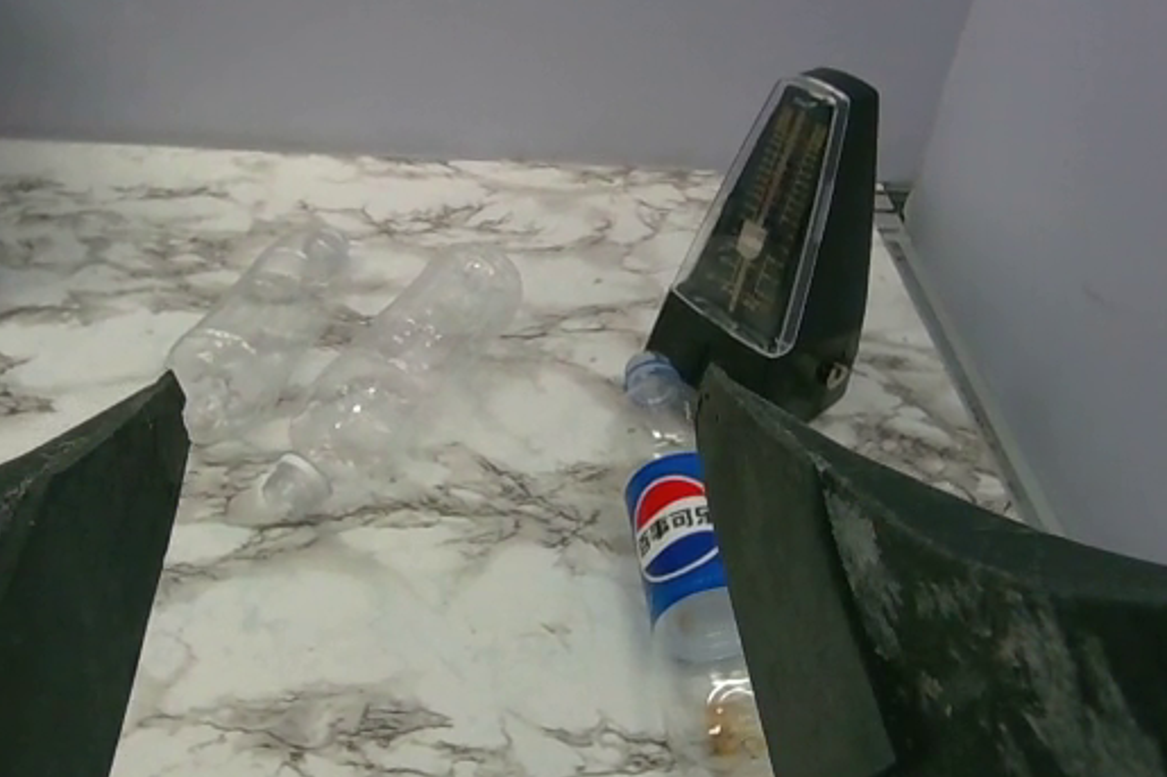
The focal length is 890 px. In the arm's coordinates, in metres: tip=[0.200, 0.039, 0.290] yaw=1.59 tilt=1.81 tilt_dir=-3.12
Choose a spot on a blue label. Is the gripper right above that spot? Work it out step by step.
Blue label: at (678, 549)
Going straight down, the gripper lands: below the image
Error right in the image ≈ 0.097 m
Error up in the image ≈ 0.142 m
Image right, in the arm's axes = (cos(yaw), sin(yaw)) = (cos(1.59), sin(1.59)) = (-0.019, 1.000)
Image up, in the arm's axes = (-sin(yaw), cos(yaw)) = (-1.000, -0.019)
Move = error right · image right + error up · image up = 0.097 · (-0.019, 1.000) + 0.142 · (-1.000, -0.019) = (-0.144, 0.094) m
Goal = tip + move = (0.200, 0.039) + (-0.144, 0.094) = (0.056, 0.133) m
Distance to move = √((-0.144)² + 0.094²) = 0.172 m
Lined up (within 0.02 m)? 0.172 ≥ 0.02, so no
